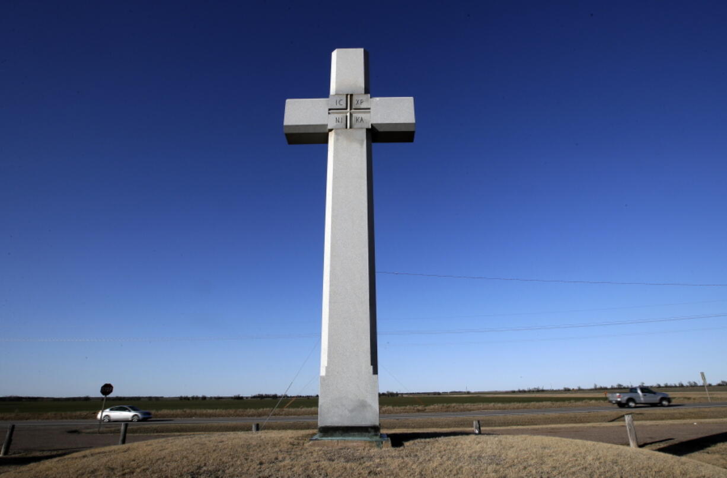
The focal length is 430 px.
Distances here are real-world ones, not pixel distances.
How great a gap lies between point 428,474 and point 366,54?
815cm

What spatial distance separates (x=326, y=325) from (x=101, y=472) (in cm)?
365

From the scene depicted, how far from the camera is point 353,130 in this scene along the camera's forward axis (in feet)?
28.6

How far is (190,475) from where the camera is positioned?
16.8 ft

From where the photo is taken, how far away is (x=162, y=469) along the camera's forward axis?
211 inches

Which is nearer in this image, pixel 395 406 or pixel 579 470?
pixel 579 470

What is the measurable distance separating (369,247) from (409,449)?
334cm

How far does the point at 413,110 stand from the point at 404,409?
38046 millimetres

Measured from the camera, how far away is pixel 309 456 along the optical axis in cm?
584

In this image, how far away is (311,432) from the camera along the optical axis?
7.56m

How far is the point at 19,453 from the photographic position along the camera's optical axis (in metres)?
14.3

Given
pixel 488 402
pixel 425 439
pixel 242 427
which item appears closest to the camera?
pixel 425 439

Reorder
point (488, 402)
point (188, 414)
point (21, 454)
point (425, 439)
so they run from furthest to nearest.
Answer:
point (488, 402) → point (188, 414) → point (21, 454) → point (425, 439)

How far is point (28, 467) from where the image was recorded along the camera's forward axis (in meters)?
6.06

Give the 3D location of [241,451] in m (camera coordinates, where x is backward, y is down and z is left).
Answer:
(-6.07, 3.02, 1.75)

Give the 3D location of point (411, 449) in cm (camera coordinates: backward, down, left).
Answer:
(-638, 315, -72)

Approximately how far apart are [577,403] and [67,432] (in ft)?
138

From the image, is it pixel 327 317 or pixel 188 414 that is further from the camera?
pixel 188 414

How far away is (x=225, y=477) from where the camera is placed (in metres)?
5.04

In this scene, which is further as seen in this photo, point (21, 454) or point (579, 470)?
point (21, 454)

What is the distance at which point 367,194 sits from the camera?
26.6 feet

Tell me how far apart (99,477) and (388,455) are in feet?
11.9

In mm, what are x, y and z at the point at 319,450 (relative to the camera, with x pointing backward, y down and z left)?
(-6246, 3100, 639)
